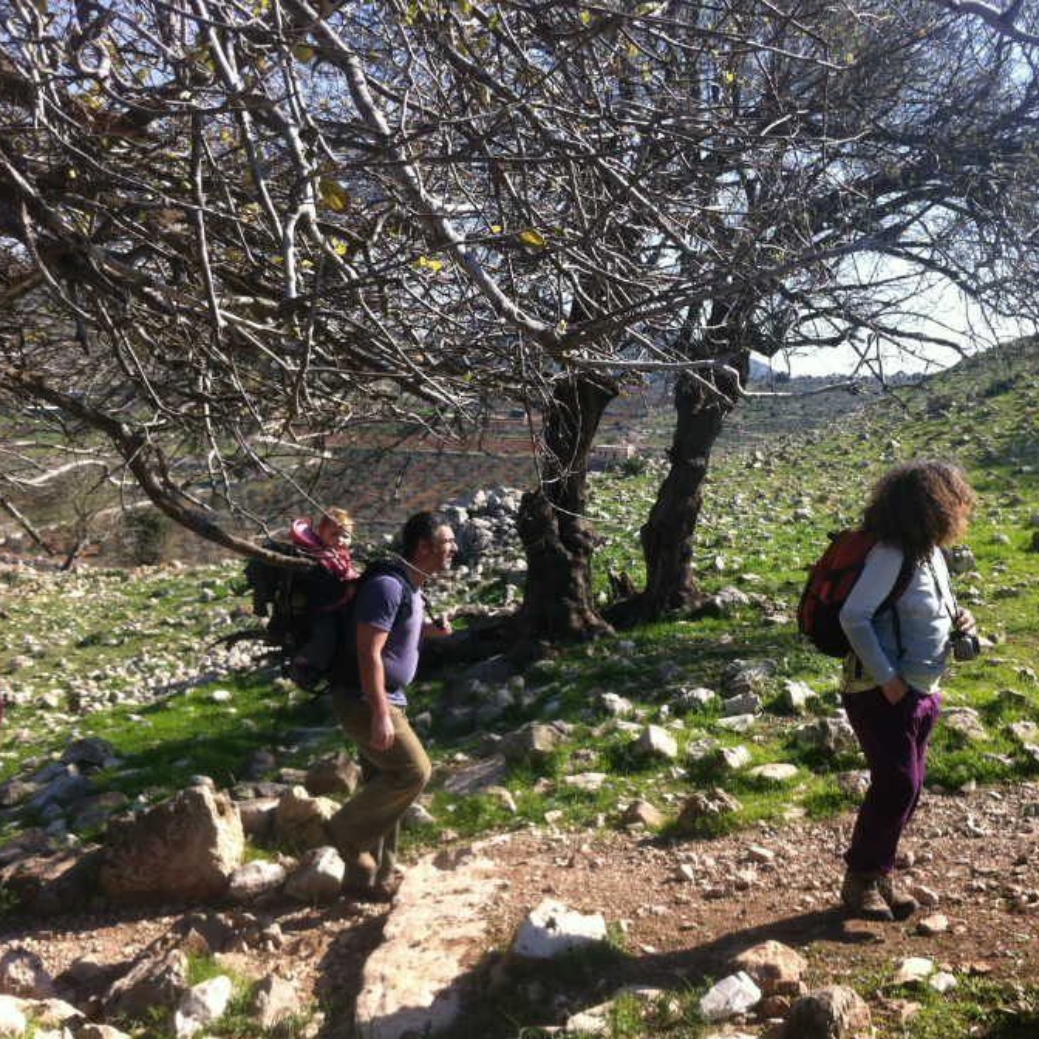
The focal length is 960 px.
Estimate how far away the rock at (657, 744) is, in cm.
614.5
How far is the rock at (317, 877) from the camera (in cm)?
466.0
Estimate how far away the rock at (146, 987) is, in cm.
378.7
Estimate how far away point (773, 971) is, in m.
3.42
